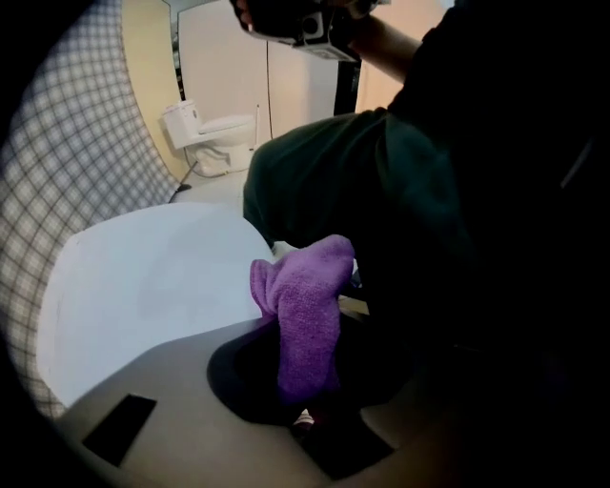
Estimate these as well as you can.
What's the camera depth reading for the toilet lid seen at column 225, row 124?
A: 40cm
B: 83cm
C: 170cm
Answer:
B
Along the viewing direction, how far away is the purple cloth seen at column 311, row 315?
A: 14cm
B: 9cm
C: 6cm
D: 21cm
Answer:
B
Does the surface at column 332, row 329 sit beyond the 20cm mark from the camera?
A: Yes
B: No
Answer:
B
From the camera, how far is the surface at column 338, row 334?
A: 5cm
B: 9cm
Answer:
B
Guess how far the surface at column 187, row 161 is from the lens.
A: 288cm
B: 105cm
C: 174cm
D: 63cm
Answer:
B
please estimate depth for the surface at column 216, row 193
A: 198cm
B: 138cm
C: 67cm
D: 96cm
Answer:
D
